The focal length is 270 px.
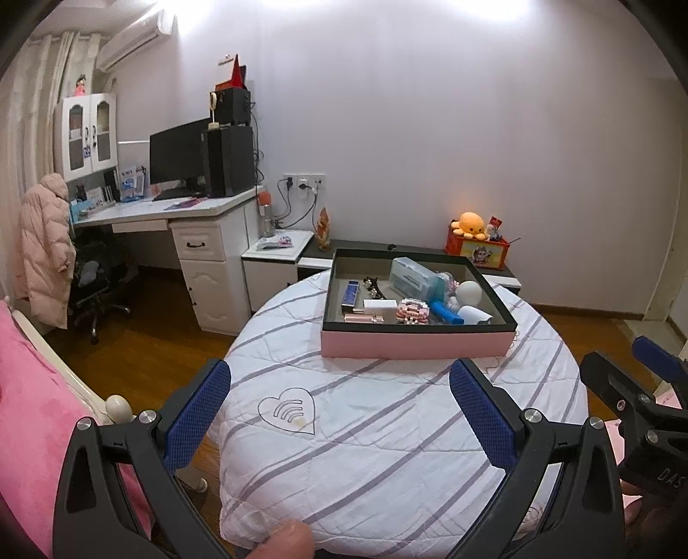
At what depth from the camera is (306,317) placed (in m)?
0.42

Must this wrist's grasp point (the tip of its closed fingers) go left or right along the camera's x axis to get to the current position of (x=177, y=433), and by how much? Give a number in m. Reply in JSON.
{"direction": "left", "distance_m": 0.048}

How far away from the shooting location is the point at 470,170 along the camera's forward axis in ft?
4.16

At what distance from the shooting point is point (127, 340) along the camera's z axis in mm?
1271

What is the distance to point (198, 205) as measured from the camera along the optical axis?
1.11m

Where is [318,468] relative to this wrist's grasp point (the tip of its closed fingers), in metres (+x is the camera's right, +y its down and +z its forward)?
(-0.018, 0.143, 0.080)

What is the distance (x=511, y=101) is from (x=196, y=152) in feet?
6.11

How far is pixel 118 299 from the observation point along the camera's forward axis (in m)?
1.60

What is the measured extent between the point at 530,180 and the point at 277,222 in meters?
1.61

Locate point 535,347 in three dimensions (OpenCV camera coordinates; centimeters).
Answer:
(33.3, 10.7, 34.4)

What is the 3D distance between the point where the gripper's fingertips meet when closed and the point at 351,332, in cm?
20.1

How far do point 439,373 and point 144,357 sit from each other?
153.4 centimetres

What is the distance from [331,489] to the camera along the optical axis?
0.19m

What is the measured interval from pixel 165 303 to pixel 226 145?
1.22 meters

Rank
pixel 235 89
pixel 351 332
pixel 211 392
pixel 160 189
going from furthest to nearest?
pixel 160 189, pixel 235 89, pixel 351 332, pixel 211 392

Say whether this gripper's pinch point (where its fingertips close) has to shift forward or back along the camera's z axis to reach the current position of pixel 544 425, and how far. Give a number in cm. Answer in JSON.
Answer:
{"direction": "back", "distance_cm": 7.7}

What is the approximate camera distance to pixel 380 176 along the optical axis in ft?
4.51

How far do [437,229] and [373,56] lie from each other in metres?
1.08

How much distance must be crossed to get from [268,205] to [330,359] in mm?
1265

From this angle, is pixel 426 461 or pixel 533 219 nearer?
pixel 426 461

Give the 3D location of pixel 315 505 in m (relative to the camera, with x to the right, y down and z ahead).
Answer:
(-0.020, 0.199, 0.175)

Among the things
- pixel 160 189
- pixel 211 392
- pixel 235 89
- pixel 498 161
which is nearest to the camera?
pixel 211 392

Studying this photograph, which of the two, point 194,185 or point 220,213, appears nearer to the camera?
point 220,213

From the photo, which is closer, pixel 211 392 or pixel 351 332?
pixel 211 392

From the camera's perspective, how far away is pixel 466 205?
1.37 metres

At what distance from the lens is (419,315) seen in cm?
39.4

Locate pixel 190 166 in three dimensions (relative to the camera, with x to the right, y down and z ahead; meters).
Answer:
(-0.878, -0.698, 1.293)
